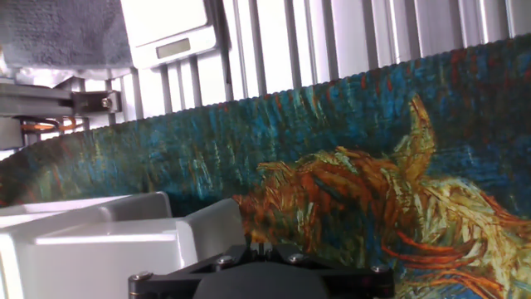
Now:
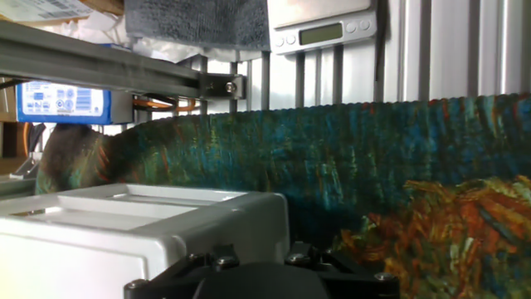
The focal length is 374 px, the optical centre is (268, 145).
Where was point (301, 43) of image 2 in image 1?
[159, 57]
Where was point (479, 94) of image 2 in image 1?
[302, 85]
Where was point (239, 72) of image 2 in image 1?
[113, 88]
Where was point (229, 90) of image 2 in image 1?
[105, 106]
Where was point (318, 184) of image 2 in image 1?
[192, 178]
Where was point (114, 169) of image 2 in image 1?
[10, 192]
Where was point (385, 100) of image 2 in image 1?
[235, 98]
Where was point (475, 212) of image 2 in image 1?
[312, 181]
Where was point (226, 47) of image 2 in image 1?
[98, 67]
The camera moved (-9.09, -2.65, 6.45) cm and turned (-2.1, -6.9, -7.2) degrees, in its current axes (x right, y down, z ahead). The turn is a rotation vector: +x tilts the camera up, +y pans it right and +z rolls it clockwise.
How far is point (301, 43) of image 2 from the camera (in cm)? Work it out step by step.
In image 1: (159, 57)
Lens distortion: small
Without the rotation = (159, 57) rotated by (2.1, 6.9, 7.2) degrees = (218, 35)
Disparity in x = 218 - 301 = -83 px
Pixels from centre = 218 - 268 = -50 px
Depth = (focal length * move right - pixels from centre * move ahead) / disparity = (374 * (-9.09) - (-50) * 6.45) / (-83) = (-3399.66 - (-322.5)) / (-83) = -3077.16 / (-83) = 37.1 cm
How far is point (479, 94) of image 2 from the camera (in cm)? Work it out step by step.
In image 1: (302, 85)
Lens distortion: small
Without the rotation = (302, 85) rotated by (2.1, 6.9, 7.2) degrees = (357, 77)
Disparity in x = 357 - 479 = -122 px
Pixels from centre = 357 - 268 = 89 px
Depth = (focal length * move right - pixels from centre * move ahead) / disparity = (374 * (-9.09) - 89 * 6.45) / (-122) = (-3399.66 - 574.05) / (-122) = -3973.71 / (-122) = 32.6 cm
